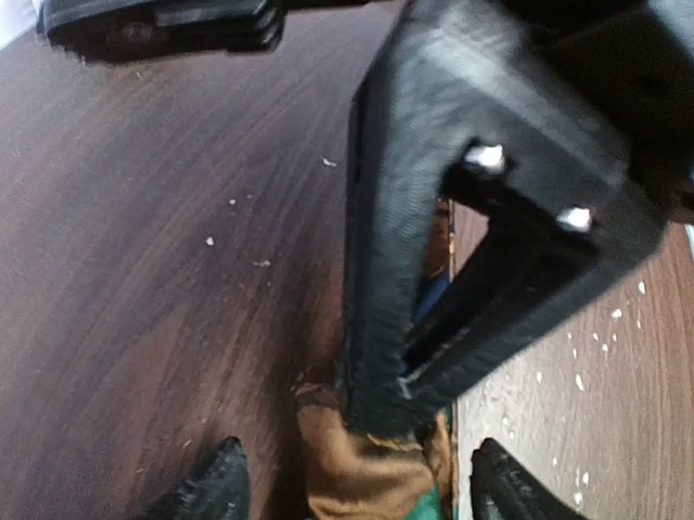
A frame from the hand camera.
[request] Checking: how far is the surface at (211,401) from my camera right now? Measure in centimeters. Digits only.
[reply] 10.9
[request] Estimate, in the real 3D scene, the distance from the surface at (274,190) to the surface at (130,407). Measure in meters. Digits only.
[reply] 0.107
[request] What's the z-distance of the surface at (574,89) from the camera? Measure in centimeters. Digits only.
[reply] 4.3
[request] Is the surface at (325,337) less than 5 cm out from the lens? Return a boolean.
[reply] False
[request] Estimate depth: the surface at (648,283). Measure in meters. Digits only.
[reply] 0.160
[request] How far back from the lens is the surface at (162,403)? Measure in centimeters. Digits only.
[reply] 10.6
